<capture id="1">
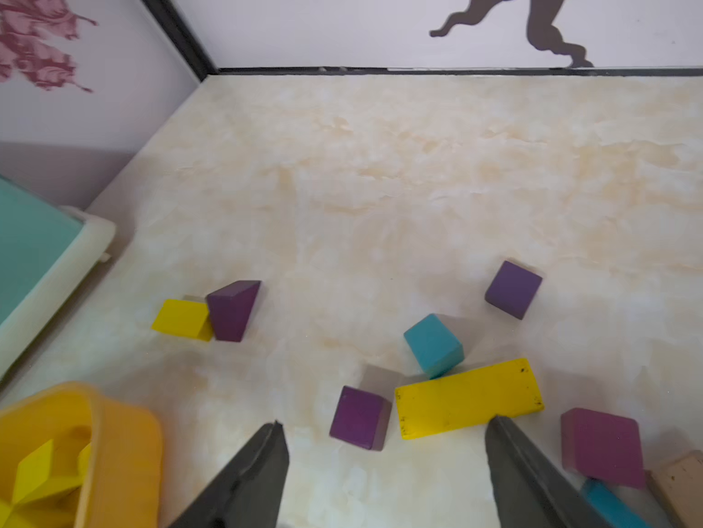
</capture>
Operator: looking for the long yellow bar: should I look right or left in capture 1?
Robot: right
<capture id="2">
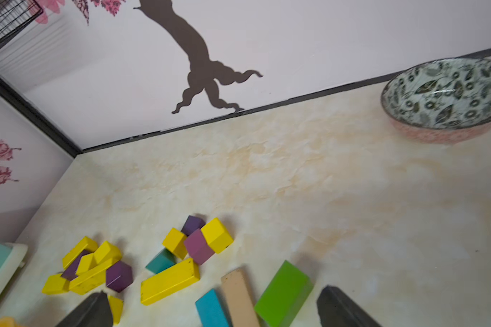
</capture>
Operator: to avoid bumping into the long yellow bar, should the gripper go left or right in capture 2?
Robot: right
